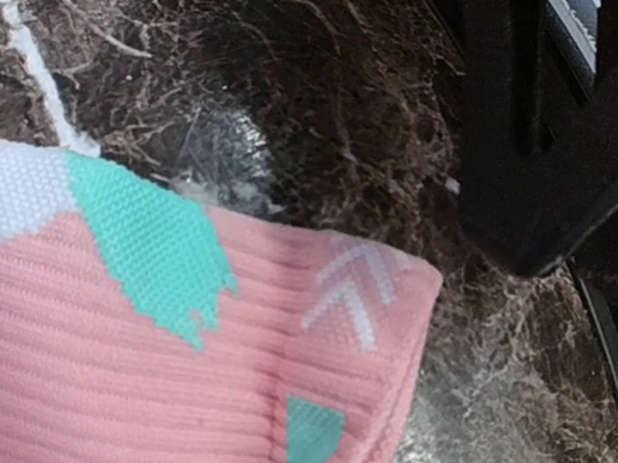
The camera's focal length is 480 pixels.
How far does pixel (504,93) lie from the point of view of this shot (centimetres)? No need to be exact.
It's about 6 centimetres away.
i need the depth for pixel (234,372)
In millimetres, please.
It's 88 millimetres away.
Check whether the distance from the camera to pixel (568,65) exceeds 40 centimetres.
no
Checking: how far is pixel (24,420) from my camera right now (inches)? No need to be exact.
3 inches from the camera.
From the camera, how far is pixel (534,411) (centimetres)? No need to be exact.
12 centimetres, roughly.
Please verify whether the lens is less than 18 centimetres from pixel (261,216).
yes
